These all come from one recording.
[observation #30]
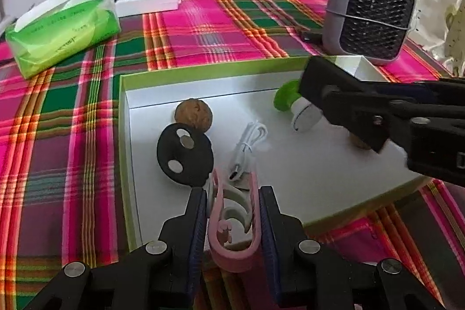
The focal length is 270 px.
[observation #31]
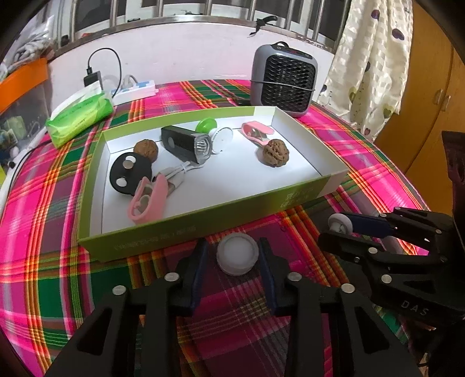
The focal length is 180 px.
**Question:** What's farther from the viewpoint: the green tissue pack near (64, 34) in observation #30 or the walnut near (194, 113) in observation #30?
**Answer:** the green tissue pack

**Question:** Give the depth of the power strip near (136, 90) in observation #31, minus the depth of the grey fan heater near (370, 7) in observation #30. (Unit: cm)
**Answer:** 4.2cm

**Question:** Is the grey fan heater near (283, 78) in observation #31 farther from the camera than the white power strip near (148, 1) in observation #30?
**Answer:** nope

